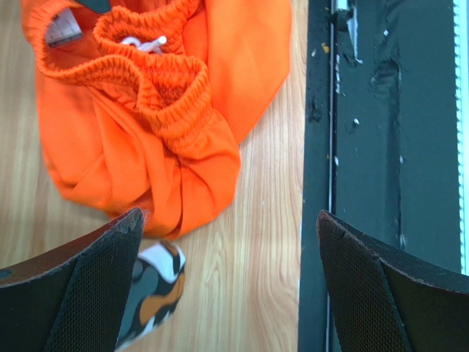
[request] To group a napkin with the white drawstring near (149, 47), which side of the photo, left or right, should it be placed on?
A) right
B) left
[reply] B)
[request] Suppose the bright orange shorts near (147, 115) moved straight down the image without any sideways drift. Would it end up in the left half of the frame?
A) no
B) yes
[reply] B)
